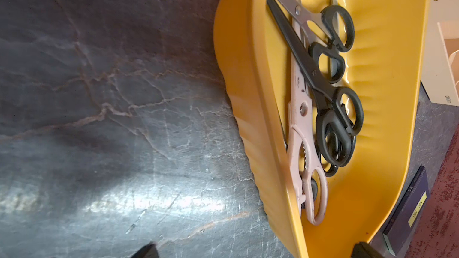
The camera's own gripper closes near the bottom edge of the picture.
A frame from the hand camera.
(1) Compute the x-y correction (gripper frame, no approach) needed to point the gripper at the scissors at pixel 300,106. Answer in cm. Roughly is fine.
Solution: Right by 4cm / up by 3cm.
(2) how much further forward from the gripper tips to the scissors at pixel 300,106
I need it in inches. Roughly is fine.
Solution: Around 4in.
